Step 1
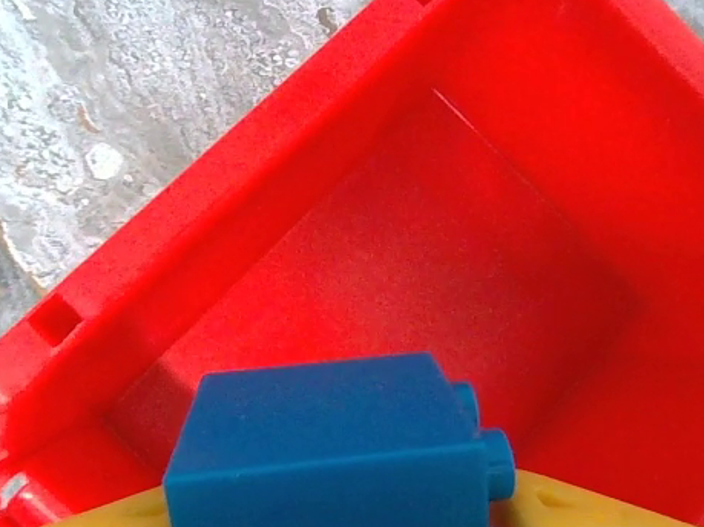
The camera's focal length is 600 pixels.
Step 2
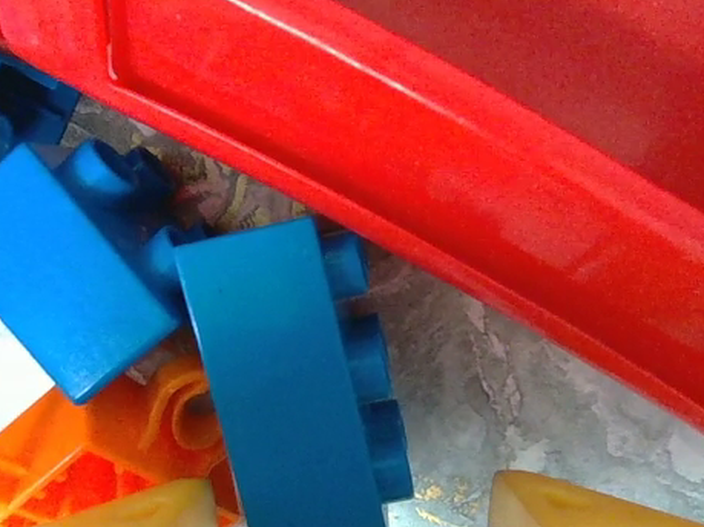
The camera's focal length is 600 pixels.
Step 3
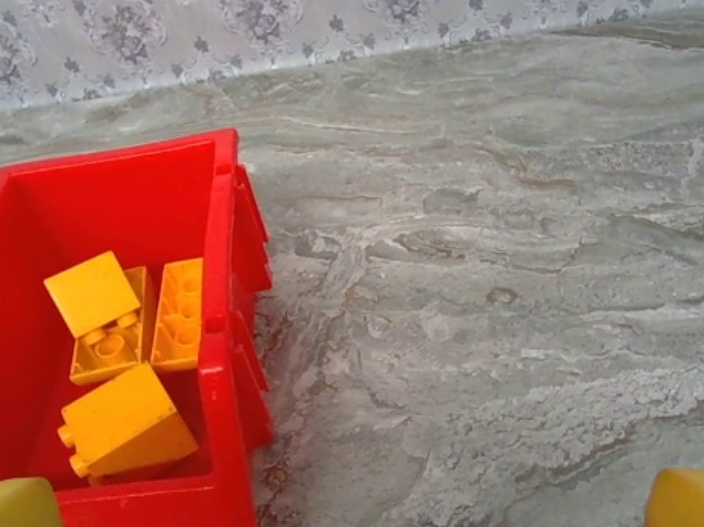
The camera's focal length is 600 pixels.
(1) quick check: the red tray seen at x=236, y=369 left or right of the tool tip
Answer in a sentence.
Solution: To line up with the red tray seen at x=236, y=369, the gripper must shift left.
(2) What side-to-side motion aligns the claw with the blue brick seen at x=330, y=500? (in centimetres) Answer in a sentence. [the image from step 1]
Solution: Laterally, the blue brick seen at x=330, y=500 lies away from the gripper tips by 0.3 centimetres left.
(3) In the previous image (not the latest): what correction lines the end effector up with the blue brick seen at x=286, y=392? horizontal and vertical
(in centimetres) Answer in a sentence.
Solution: To line the gripper up with the blue brick seen at x=286, y=392, it should move 0.9 centimetres left and 2.4 centimetres up.
